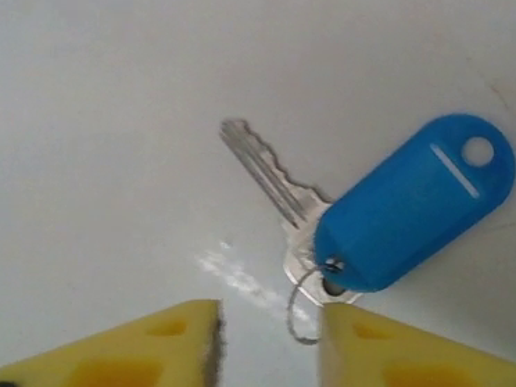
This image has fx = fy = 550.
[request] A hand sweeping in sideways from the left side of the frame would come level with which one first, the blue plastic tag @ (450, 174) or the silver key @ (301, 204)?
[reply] the silver key
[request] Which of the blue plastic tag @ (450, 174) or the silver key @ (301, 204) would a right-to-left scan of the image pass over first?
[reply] the blue plastic tag
